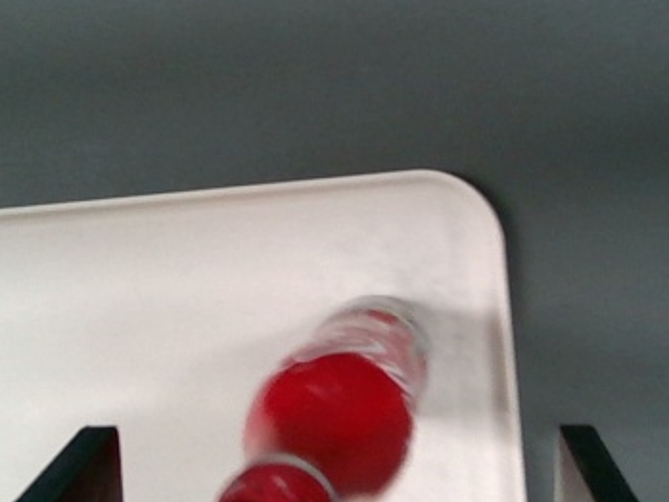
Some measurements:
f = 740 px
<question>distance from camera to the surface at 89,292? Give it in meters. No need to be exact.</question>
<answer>The camera is 0.36m from the surface at 89,292.</answer>
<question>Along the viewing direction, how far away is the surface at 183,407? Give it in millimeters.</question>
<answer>Approximately 353mm.</answer>
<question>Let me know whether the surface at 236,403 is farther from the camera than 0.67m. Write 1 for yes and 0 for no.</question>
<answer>0</answer>
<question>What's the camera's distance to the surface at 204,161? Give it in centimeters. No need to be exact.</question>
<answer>Approximately 34cm.</answer>
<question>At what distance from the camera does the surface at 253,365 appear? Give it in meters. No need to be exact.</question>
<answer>About 0.35m.</answer>
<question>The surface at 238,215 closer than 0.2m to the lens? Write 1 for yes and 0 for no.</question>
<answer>0</answer>
